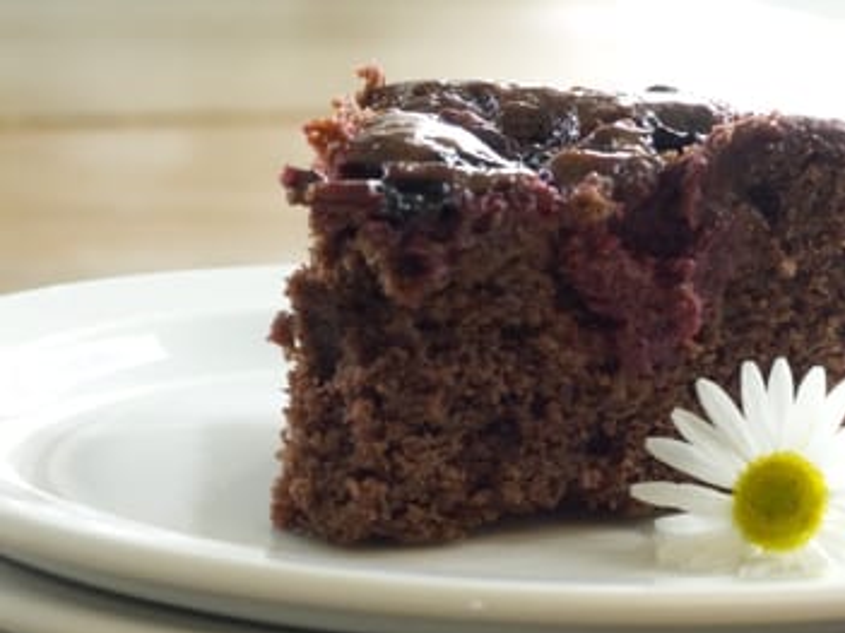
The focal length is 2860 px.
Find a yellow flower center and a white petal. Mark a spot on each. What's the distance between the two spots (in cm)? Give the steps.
Yellow flower center: pixel (781, 501), depth ≈ 38.4 cm
White petal: pixel (684, 499), depth ≈ 38.8 cm
Gap across the image ≈ 1.3 cm
Depth gap = 38.8 − 38.4 = 0.4 cm
Total distance = √(gap across the image² + depth gap²) = √(1.3² + 0.4²) = 1.4 cm
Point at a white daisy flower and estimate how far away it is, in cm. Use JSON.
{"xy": [773, 480], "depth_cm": 38.7}
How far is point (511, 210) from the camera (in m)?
0.395
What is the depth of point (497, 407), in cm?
41.4
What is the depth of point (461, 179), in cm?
39.1
